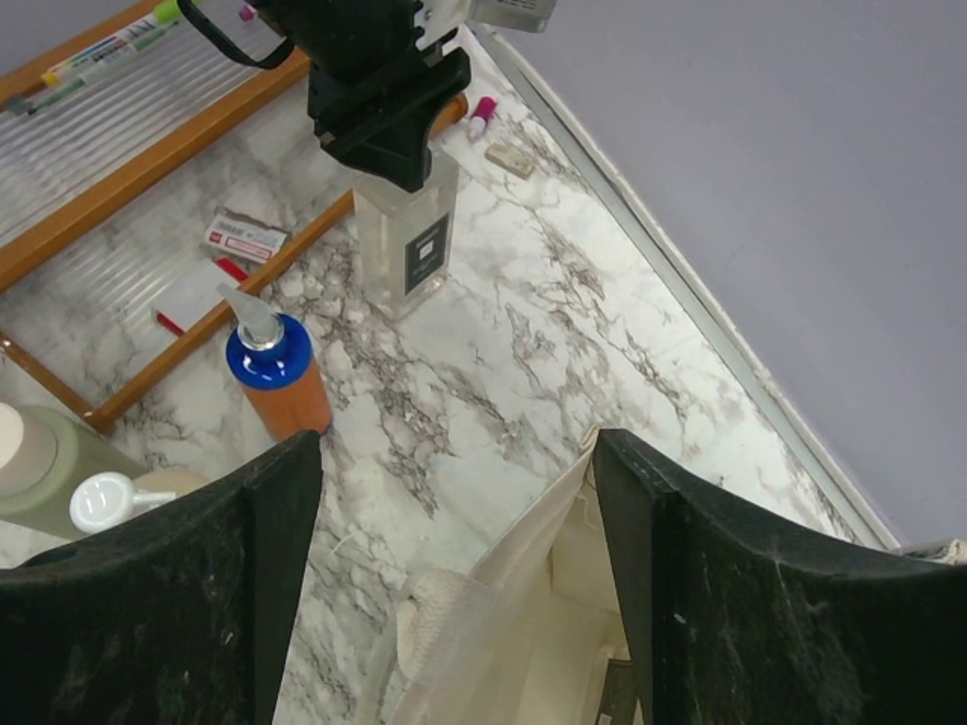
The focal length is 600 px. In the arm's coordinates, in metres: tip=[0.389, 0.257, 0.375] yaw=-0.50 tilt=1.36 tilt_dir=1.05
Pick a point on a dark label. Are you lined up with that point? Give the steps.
Dark label: at (428, 249)
Where the gripper would land if it went straight down: (411, 596)
Gap right in the image ≈ -0.002 m
Gap up in the image ≈ 0.264 m
Image right, in the arm's axes = (cos(yaw), sin(yaw)) = (cos(-0.50), sin(-0.50)) = (0.878, -0.479)
Image up, in the arm's axes = (-sin(yaw), cos(yaw)) = (0.479, 0.878)
Move = gap right * image right + gap up * image up = -0.002 * (0.878, -0.479) + 0.264 * (0.479, 0.878) = (0.125, 0.233) m
Target = tip + move = (0.389, 0.257) + (0.125, 0.233) = (0.514, 0.490) m
Distance to move = sqrt(0.125^2 + 0.233^2) = 0.264 m
Lined up (within 0.02 m)? 0.264 >= 0.02, so no
